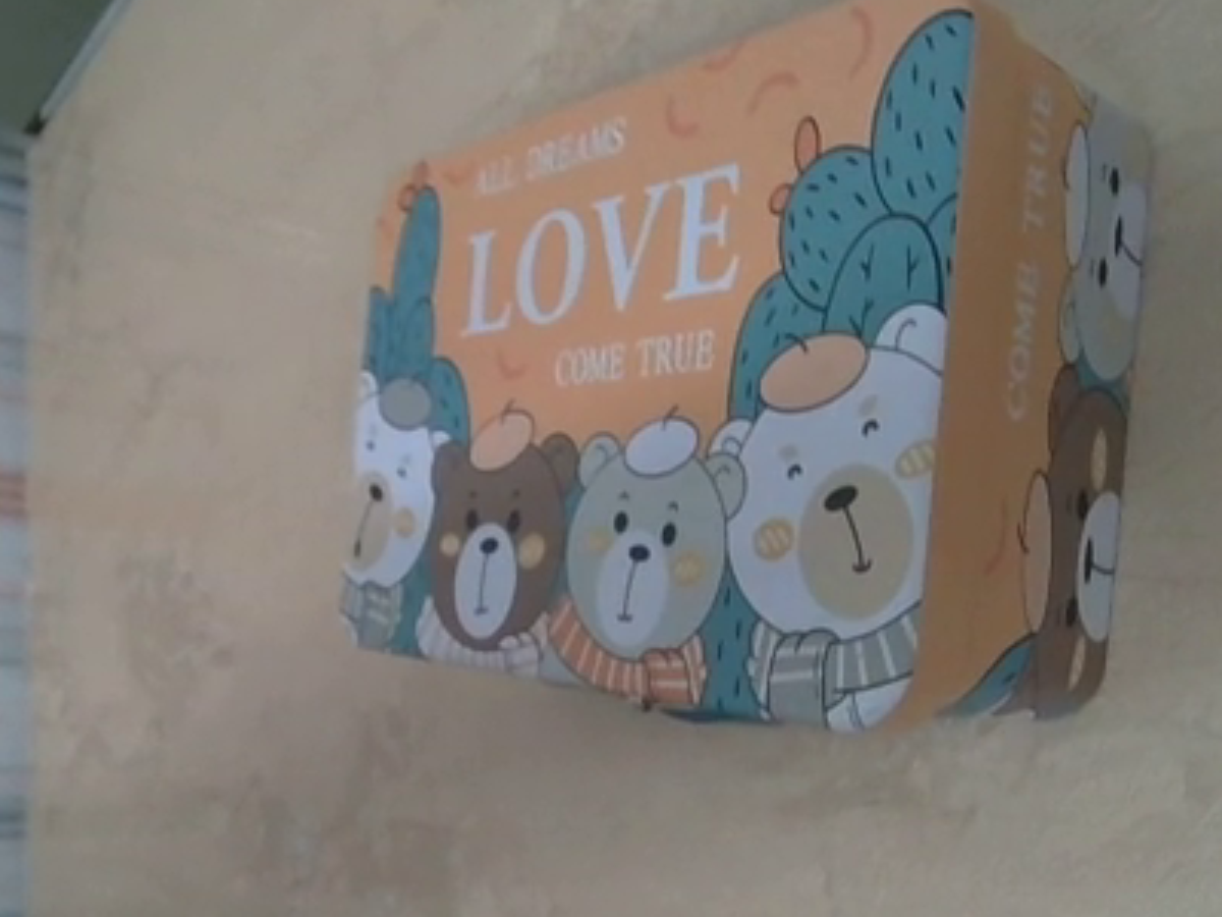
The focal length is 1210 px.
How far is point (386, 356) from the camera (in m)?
0.32
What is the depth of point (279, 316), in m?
0.53
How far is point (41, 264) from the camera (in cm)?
79.9
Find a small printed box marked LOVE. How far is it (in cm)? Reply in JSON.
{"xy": [750, 371], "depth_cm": 22.3}
